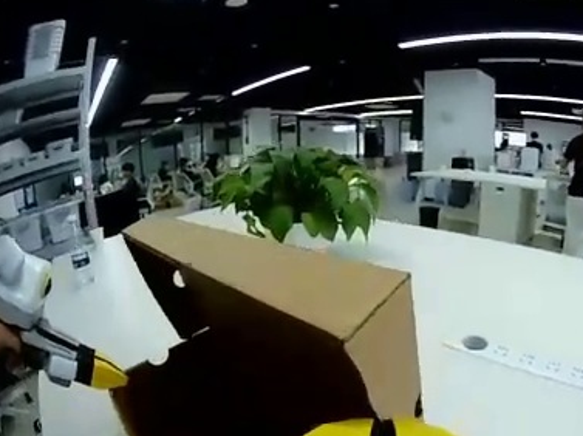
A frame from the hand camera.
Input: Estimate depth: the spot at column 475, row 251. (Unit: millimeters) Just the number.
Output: 800
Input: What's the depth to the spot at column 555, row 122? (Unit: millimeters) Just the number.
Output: 4463
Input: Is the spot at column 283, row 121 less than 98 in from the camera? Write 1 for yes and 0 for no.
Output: 0
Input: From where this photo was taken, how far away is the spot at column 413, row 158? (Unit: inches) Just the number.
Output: 208.8
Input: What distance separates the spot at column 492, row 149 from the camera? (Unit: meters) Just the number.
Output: 4.763
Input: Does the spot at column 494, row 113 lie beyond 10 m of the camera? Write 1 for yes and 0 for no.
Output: 0
